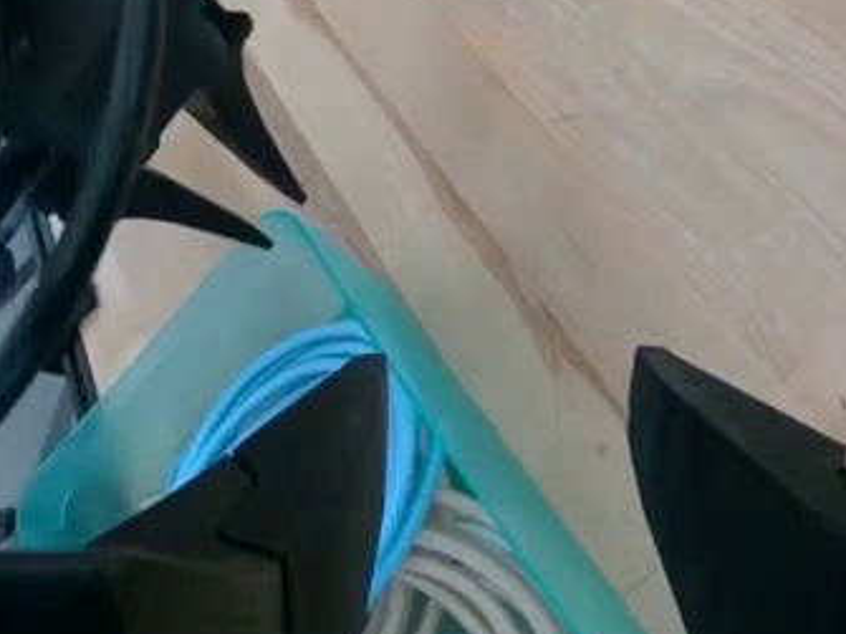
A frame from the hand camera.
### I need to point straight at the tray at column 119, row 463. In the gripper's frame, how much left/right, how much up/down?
Left 15.2 cm, then down 17.2 cm.

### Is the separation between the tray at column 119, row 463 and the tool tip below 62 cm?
Yes.

